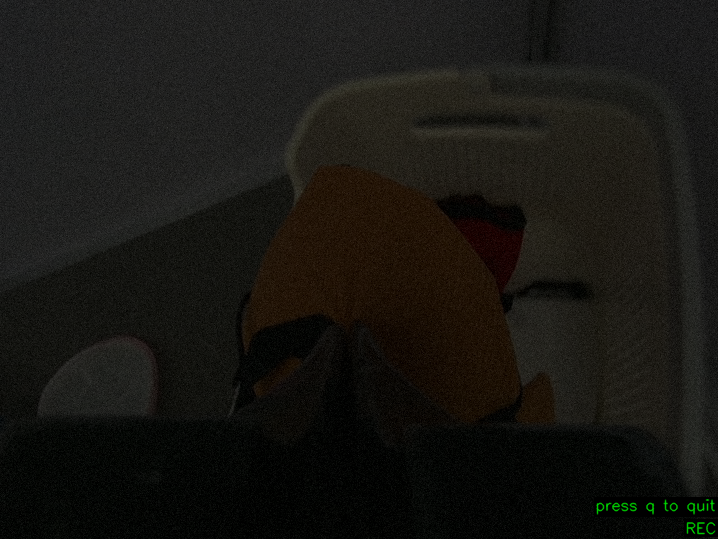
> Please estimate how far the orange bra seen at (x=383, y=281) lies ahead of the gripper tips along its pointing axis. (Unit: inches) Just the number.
0.7
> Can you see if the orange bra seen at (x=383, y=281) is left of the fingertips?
No
